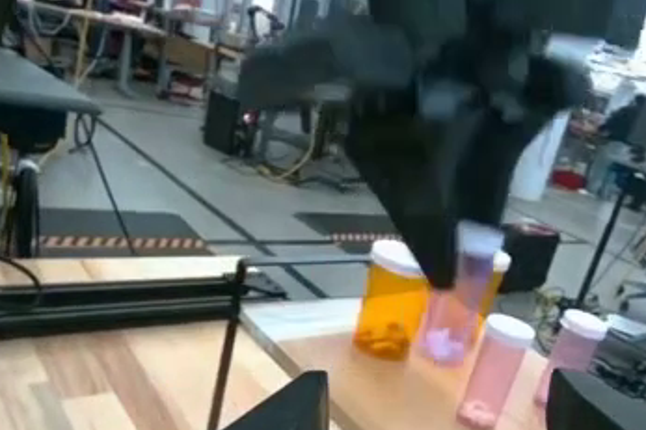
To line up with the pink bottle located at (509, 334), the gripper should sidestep right.
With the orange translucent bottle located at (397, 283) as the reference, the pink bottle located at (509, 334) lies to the right in the picture.
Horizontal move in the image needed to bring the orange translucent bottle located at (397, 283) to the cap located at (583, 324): right.
